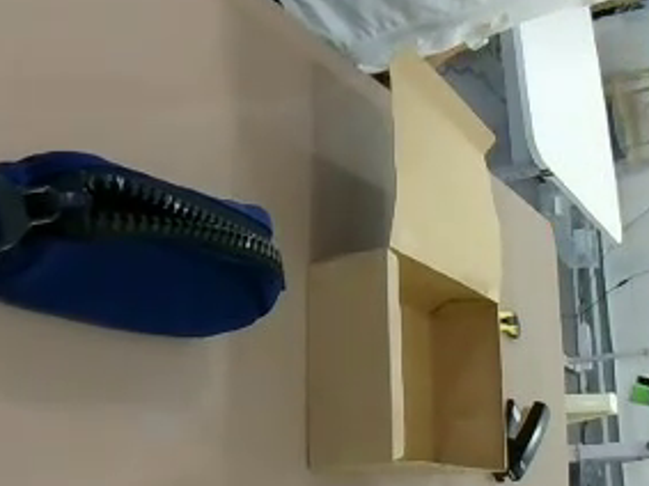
For this image, is the camera closer to the spot at (24, 111) or not, when compared with the spot at (173, 17)?
Yes
Judge whether the spot at (177, 276) lies more than 980 millimeters away from the camera.
No
What's the as-the-crow-flies distance from the spot at (177, 276) to the spot at (76, 269)?
As the crow flies, the spot at (177, 276) to the spot at (76, 269) is 69 millimeters.
Depth reading at the spot at (76, 269)?
Measured from the camera, the spot at (76, 269) is 456 millimeters away.
